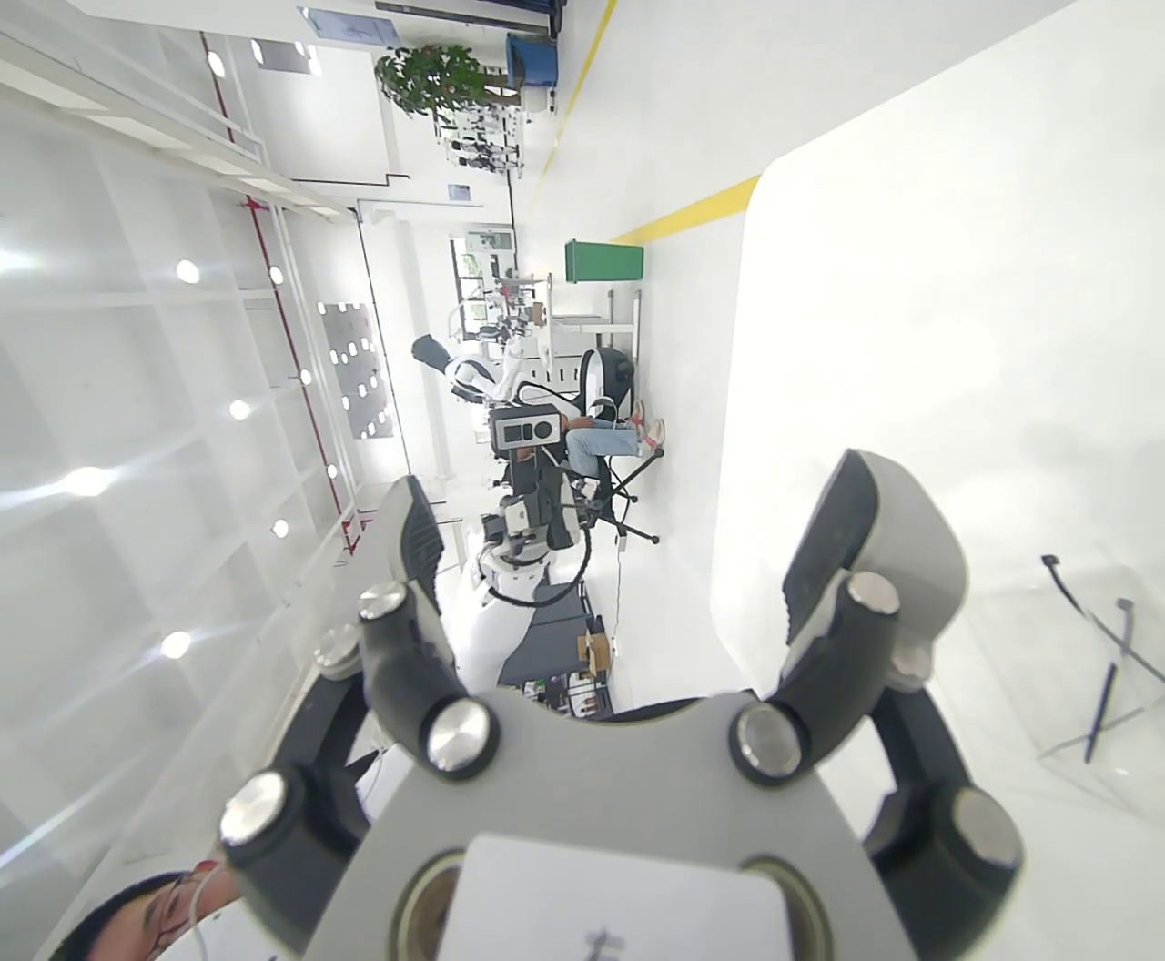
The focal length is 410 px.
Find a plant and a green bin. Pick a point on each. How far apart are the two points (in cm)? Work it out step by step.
Plant: pixel (426, 78), depth ~ 431.0 cm
Green bin: pixel (588, 261), depth ~ 248.7 cm
Offset in the image plane ~ 333.8 cm
Depth offset = 431.0 - 248.7 = 182.3 cm
Distance = sqrt(offset in the image plane**2 + depth offset**2) = sqrt(333.8**2 + 182.3**2) = 380.3 cm
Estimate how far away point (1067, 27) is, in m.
0.19
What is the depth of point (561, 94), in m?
4.31
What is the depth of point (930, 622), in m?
0.07
